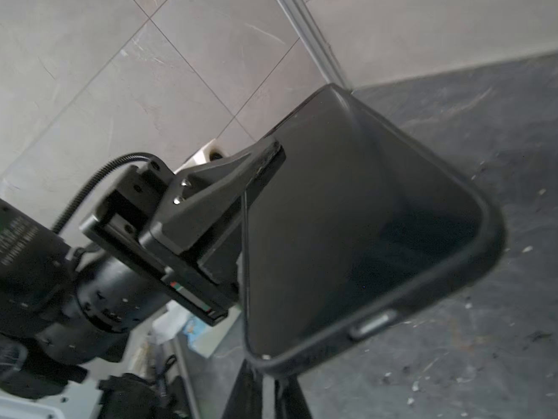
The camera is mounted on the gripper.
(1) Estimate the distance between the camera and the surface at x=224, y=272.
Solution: 6.3 inches
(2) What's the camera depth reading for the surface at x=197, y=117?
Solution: 25.8 inches
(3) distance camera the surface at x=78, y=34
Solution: 20.5 inches
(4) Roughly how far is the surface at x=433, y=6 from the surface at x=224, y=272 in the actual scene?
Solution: 22.6 inches
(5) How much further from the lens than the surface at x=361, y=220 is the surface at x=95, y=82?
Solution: 18.3 inches
